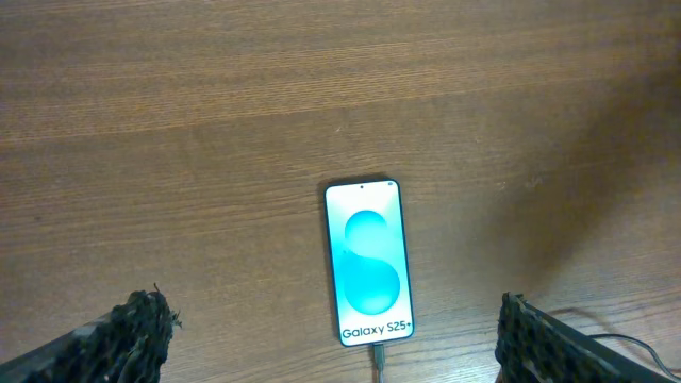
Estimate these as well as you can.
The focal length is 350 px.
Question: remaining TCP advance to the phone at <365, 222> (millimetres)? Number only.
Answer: 221

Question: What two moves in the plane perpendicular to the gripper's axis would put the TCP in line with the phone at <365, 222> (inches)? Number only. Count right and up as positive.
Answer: [0.9, -4.1]

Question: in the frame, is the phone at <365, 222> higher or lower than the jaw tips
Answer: higher

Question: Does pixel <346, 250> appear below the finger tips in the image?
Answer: no

